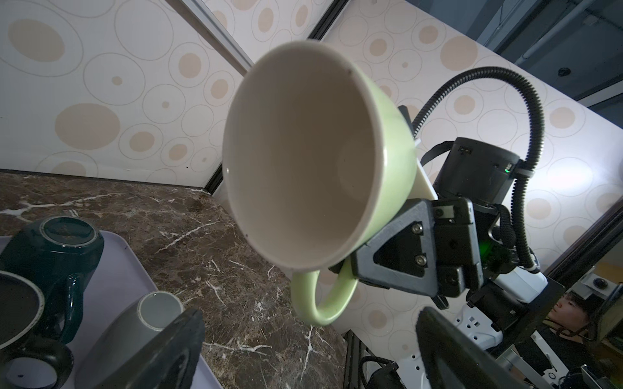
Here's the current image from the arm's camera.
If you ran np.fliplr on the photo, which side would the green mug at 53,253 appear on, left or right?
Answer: Right.
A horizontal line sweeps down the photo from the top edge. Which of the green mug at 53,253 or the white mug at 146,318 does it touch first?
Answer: The green mug.
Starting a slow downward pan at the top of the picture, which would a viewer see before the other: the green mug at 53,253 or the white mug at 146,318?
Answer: The green mug.
